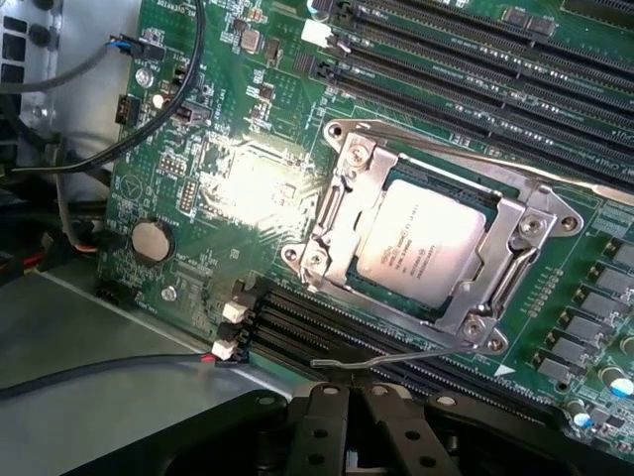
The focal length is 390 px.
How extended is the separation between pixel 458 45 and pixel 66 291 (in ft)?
0.687

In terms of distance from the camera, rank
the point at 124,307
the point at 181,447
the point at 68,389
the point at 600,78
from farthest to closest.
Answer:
the point at 124,307 > the point at 68,389 > the point at 600,78 > the point at 181,447

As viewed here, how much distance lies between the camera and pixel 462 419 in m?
0.093

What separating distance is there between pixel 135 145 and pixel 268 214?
0.194 ft

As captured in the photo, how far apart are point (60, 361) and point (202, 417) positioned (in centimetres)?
10.5

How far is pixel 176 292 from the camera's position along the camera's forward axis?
7.63 inches

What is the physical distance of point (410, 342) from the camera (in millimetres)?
170

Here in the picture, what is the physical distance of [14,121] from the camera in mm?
193

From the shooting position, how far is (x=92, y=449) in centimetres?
13.0

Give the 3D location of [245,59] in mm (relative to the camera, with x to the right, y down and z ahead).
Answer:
(-29, -74, 155)

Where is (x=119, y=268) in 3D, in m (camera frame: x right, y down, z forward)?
(-0.101, 0.013, 0.199)

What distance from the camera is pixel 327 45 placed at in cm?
13.3

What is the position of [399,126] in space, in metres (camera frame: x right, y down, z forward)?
(0.031, -0.044, 0.146)

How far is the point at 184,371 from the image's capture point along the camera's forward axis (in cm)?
17.7

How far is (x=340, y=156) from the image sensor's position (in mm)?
152

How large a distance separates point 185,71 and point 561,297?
0.165 metres

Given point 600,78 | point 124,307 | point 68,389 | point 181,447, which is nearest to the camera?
point 181,447

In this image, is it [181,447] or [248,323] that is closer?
[181,447]

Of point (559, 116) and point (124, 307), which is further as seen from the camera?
point (124, 307)

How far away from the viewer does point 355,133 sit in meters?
0.148

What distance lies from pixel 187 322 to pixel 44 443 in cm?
7.9

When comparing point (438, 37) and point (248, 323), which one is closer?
point (438, 37)
